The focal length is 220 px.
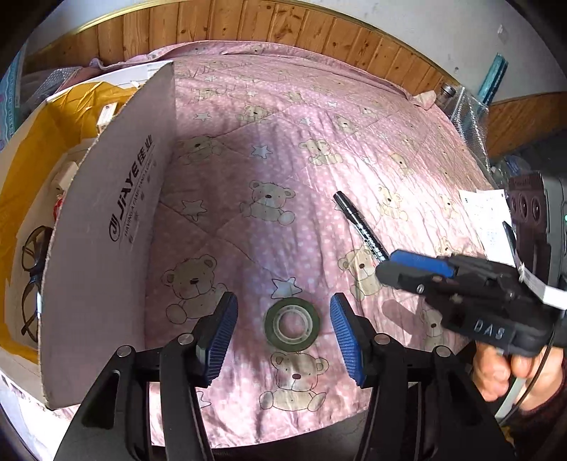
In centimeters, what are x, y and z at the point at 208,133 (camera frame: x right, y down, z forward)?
(-10.8, -15.4, 27.4)

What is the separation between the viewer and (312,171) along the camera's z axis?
0.905 ft

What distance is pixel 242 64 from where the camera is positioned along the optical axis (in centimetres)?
42.9

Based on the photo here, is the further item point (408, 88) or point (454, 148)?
point (408, 88)

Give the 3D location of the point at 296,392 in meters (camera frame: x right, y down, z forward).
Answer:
(0.010, 0.126, 0.149)

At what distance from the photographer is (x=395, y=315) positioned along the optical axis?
0.20 meters

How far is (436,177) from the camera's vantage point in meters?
0.37

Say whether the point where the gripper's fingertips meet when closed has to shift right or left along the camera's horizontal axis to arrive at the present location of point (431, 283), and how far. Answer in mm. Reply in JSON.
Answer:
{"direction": "right", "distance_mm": 99}

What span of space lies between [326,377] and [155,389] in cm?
14.6

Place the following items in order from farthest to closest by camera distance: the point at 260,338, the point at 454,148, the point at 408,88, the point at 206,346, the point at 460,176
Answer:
the point at 408,88 → the point at 454,148 → the point at 460,176 → the point at 260,338 → the point at 206,346

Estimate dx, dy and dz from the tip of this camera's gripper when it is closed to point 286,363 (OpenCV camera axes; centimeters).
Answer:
(0.3, 6.7, 2.9)

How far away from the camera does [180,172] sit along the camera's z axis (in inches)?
9.13

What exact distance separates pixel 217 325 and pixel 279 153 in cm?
24.8

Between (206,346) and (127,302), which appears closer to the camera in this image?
(206,346)

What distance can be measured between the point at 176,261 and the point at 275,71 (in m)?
0.54

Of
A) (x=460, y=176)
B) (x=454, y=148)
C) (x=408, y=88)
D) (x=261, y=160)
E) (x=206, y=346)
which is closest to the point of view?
(x=206, y=346)

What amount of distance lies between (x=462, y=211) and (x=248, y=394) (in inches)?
19.26

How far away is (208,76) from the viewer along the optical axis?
0.36 metres

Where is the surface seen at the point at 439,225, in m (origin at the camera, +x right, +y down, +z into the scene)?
(0.258, -0.025, 0.293)

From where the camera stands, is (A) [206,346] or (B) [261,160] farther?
(B) [261,160]

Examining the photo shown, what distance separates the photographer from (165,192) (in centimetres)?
21.5

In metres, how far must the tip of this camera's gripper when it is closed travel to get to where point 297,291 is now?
0.07

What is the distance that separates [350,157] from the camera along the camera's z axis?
1.024 ft

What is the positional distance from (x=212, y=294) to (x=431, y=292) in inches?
6.71

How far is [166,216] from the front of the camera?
20.1 cm

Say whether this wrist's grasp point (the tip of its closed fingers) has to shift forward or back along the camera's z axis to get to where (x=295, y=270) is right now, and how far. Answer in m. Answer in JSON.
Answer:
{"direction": "forward", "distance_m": 0.074}
